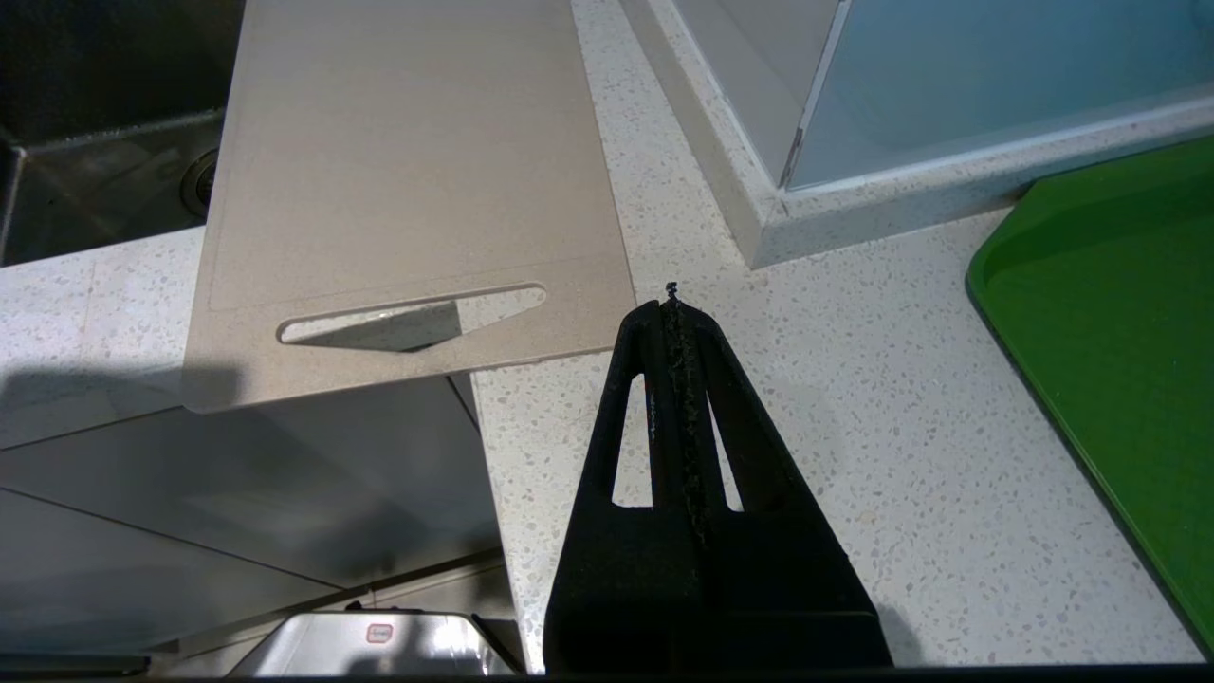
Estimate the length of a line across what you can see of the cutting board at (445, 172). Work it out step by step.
Real span: about 26.7 cm
Endpoints: (210, 209), (600, 148)
Span in pixels = sqrt((600 - 210)^2 + (209 - 148)^2) = 395 px
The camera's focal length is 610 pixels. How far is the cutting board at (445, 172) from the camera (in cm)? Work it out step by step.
Distance from the camera = focal length * real span / span in pixels = 610 * 26.7 / 395 = 41.2 cm
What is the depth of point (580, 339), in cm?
33.9
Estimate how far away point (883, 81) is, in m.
0.279
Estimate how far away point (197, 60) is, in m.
0.676
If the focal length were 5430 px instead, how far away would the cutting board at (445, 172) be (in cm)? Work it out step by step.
Distance from the camera = focal length * real span / span in pixels = 5430 * 26.7 / 395 = 367.0 cm
